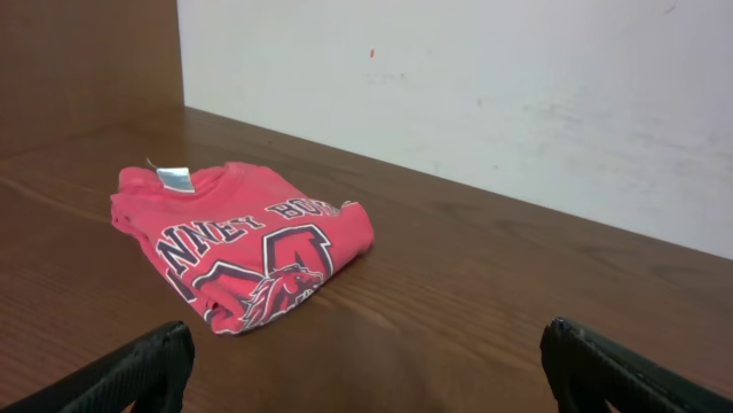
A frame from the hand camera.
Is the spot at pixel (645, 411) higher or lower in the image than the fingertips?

In the image, the spot at pixel (645, 411) appears lower than the fingertips.

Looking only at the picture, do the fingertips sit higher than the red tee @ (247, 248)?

No.

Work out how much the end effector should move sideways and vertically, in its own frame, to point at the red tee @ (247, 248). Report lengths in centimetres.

The gripper should go 10.9 cm to the left and 10.8 cm down.

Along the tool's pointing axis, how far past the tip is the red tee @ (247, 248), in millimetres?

Around 213 mm forward.

